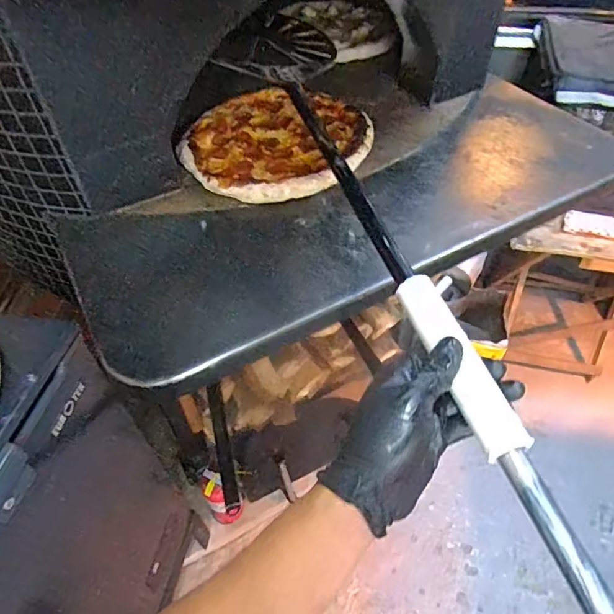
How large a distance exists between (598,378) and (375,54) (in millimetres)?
1439

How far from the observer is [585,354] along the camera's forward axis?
182.1 cm

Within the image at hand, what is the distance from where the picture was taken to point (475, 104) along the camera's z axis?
2.742 ft

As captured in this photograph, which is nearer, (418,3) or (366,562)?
(418,3)

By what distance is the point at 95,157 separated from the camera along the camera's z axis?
0.620 m

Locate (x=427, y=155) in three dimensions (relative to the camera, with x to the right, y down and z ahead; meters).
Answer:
(0.186, -0.236, 0.750)

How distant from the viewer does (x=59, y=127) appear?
57.1cm

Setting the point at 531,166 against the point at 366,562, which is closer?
the point at 531,166

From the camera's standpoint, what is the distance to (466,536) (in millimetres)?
1437

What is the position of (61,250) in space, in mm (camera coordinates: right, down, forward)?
(-341, -79, 670)

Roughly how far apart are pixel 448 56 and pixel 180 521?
1.191 m

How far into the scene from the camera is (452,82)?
83.4 cm

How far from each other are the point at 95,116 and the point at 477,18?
0.613m

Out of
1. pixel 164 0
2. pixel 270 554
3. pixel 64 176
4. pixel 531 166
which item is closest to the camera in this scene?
pixel 270 554

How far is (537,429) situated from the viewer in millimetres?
1649

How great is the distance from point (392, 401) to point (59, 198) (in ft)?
1.802

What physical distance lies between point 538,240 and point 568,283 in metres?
0.771

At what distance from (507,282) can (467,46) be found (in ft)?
3.856

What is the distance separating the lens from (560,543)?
29.1 cm

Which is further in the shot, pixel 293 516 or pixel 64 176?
pixel 64 176

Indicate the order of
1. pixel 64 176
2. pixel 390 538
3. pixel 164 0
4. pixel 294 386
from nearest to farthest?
pixel 164 0 → pixel 64 176 → pixel 294 386 → pixel 390 538

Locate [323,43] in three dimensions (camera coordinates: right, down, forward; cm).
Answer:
(2.7, -43.0, 78.7)

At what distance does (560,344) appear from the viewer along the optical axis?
2.006 metres
